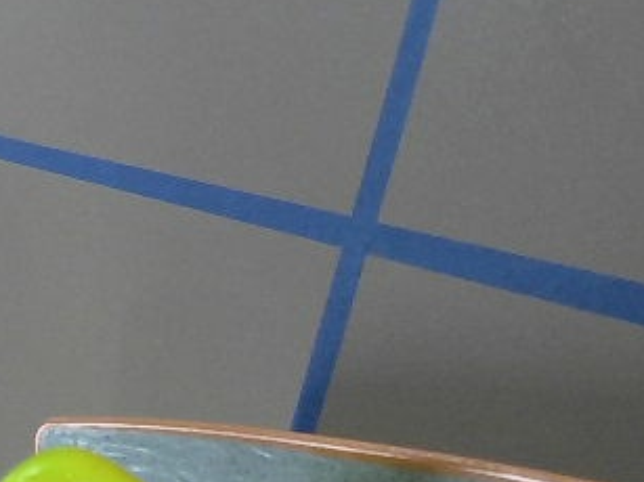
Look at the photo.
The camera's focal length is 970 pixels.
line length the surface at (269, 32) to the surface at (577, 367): 16.4 cm
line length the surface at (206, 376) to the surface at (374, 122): 10.3 cm
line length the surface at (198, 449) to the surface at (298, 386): 6.5 cm
